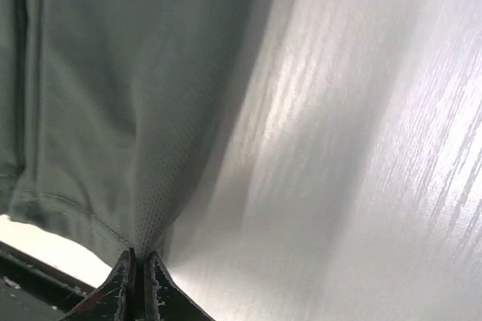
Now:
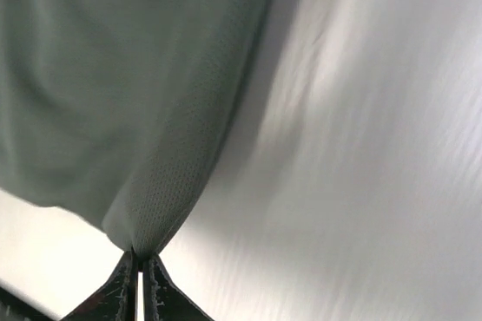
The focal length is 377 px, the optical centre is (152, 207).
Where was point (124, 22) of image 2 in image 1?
out of view
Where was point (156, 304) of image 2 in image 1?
on the gripper
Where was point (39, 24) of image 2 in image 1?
out of view
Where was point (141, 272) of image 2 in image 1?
on the gripper
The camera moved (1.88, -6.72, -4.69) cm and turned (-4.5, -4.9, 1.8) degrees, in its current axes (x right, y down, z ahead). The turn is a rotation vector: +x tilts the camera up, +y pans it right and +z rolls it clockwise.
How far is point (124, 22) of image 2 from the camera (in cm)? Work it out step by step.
Same point in image 1: out of view, so can't triangulate
Depth ≈ 13.9 cm
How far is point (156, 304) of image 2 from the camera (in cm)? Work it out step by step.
Same point in image 1: it moves with the camera, so can't triangulate
Depth ≈ 9.2 cm
